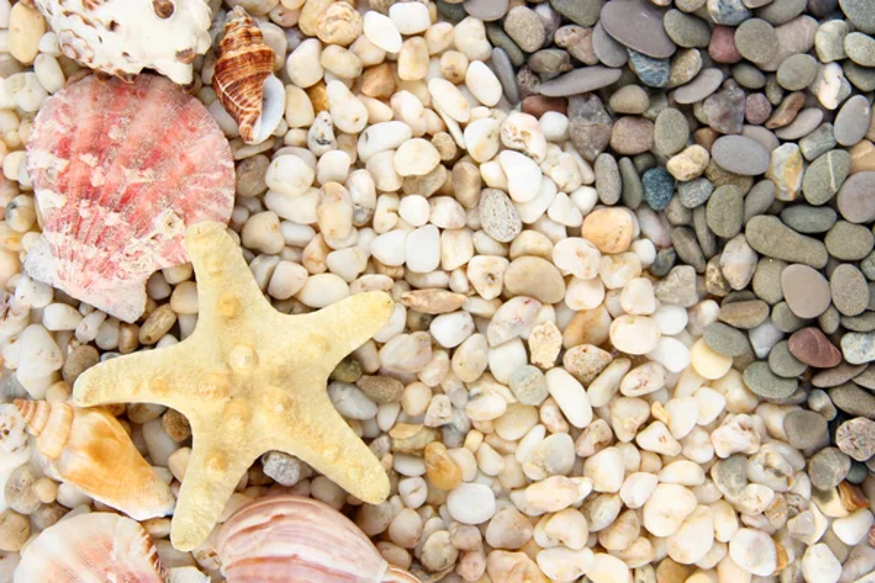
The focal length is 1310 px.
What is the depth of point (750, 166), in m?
0.418
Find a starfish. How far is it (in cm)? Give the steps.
Location: (248, 384)
Opposite edges: (184, 340), (388, 488)
Span in pixels = sqrt((388 - 184)^2 + (488 - 340)^2) = 252 px
Actual span ≈ 7.6 cm
Depth = focal length * actual span / span in pixels = 1310 * 7.6 / 252 = 39.5 cm
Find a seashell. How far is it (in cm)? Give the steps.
Location: (121, 185)
Opposite edges: (80, 299), (162, 77)
Span in pixels = sqrt((162 - 80)^2 + (299 - 77)^2) = 237 px
Actual span ≈ 7.3 cm
Depth = focal length * actual span / span in pixels = 1310 * 7.3 / 237 = 40.4 cm
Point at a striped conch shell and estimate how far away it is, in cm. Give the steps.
Location: (96, 458)
Opposite edges: (16, 400), (169, 512)
Span in pixels = sqrt((169 - 16)^2 + (512 - 400)^2) = 190 px
Actual span ≈ 5.8 cm
Depth = focal length * actual span / span in pixels = 1310 * 5.8 / 190 = 40.0 cm
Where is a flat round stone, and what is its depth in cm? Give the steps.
Location: (581, 82)
Opposite edges: (540, 91), (621, 72)
Span in pixels = sqrt((621 - 540)^2 + (91 - 72)^2) = 83 px
Actual span ≈ 2.7 cm
Depth = focal length * actual span / span in pixels = 1310 * 2.7 / 83 = 42.6 cm
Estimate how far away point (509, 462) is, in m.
0.433
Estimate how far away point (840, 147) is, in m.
0.418
